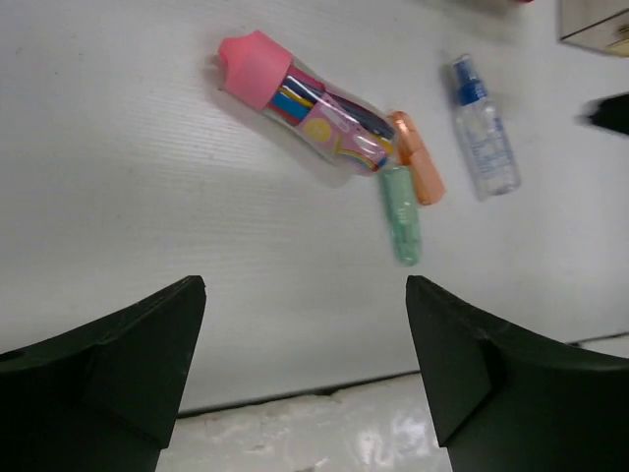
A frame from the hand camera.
<question>how far away is the surface at (114, 67) from the tube @ (305, 103)
(in inches) No need to be exact.</question>
<answer>5 inches.</answer>
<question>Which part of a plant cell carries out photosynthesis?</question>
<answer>The chloroplast</answer>
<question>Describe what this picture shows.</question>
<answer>A gripper's two dark fingers are over a pale surface holding a pencil-shaped container of pens, a clear bottle with a blue top, and small orange and green items.</answer>
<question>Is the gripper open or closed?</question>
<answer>It is open.</answer>
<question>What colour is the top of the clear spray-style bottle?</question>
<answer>The top of the bottle is blue.</answer>
